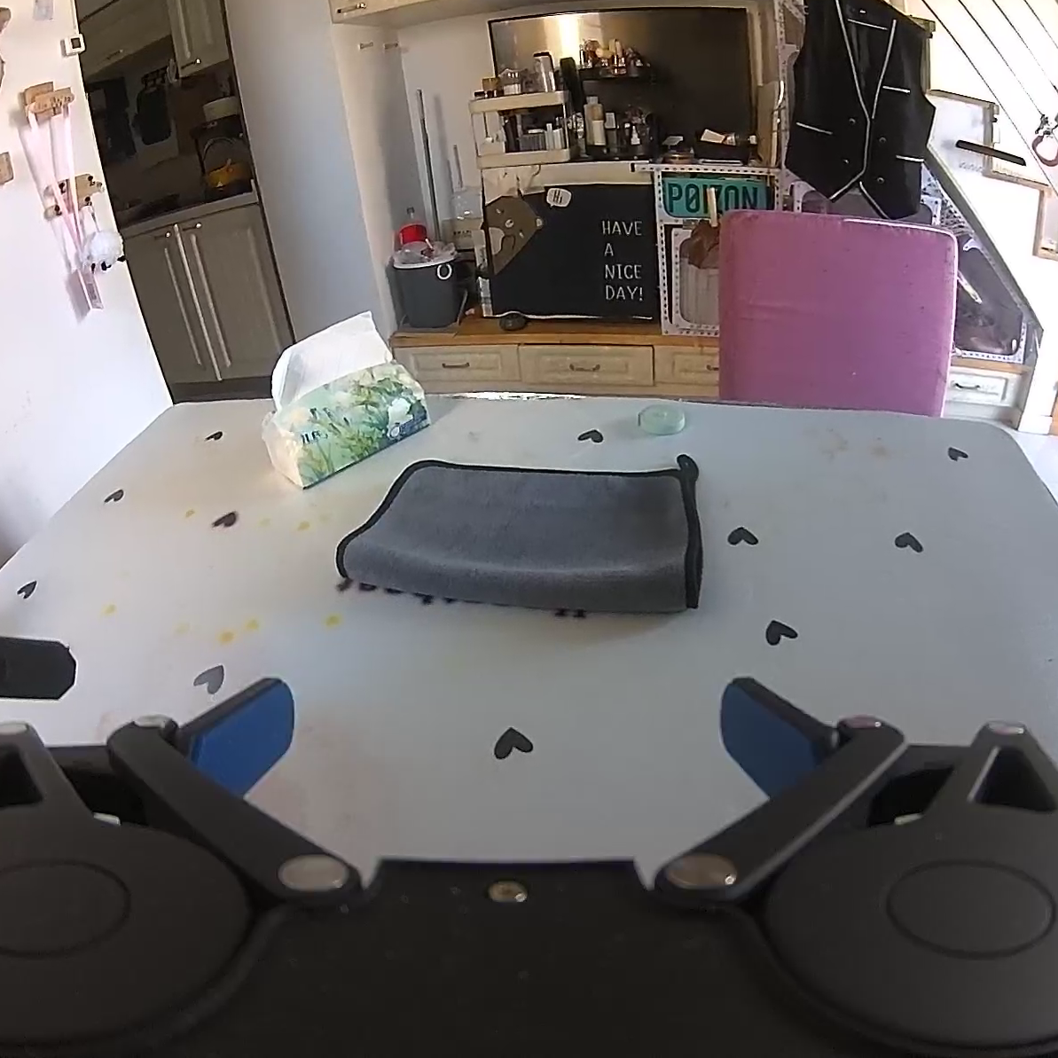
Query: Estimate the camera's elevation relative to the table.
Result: roughly 0.362 metres
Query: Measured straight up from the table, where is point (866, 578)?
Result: roughly 0.000 metres
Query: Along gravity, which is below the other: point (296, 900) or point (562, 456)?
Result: point (562, 456)
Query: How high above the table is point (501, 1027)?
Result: roughly 0.310 metres
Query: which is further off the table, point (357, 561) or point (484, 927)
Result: point (484, 927)
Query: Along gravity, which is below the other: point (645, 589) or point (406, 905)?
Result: point (645, 589)
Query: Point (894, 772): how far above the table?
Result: roughly 0.287 metres
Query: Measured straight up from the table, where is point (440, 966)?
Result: roughly 0.308 metres
